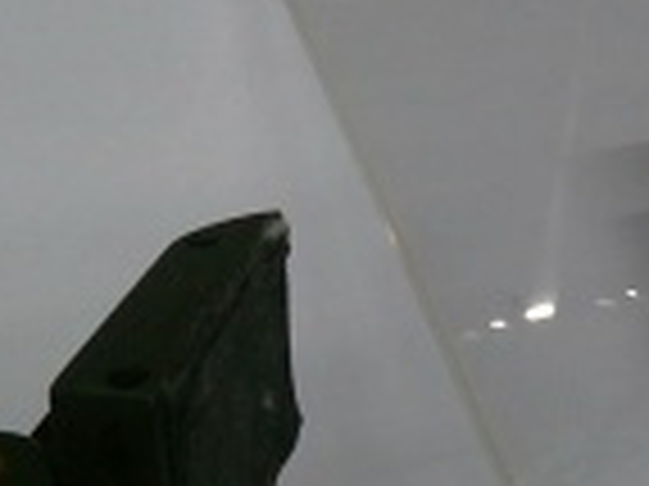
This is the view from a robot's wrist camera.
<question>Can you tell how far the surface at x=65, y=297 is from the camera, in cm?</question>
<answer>19.8 cm</answer>
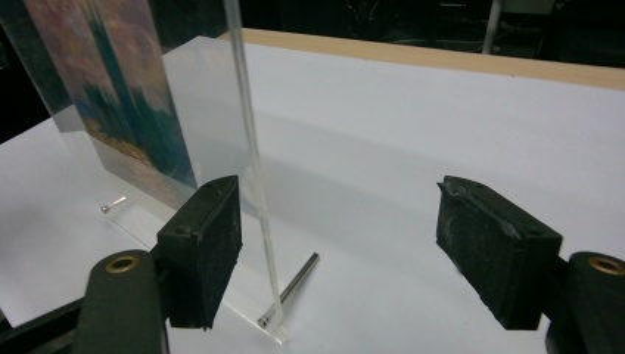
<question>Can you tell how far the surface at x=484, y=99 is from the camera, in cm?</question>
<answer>36.8 cm</answer>
